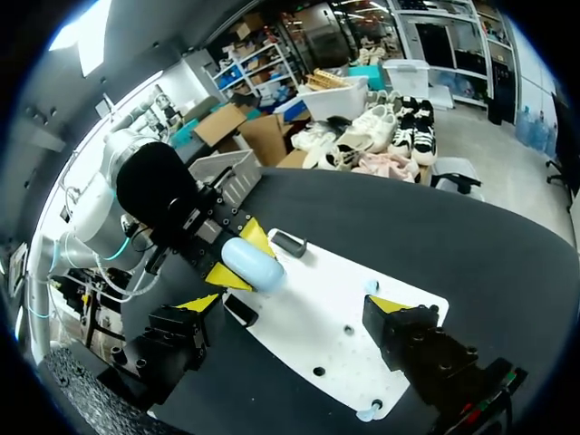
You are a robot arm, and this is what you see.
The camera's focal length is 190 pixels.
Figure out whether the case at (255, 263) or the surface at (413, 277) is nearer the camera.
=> the case at (255, 263)
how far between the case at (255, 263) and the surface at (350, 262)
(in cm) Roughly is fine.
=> 16 cm
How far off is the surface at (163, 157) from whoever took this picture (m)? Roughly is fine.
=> 0.13 m
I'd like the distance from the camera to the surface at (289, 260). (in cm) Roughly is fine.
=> 29 cm
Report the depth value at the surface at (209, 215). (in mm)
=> 165 mm
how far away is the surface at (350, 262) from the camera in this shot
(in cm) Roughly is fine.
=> 24 cm
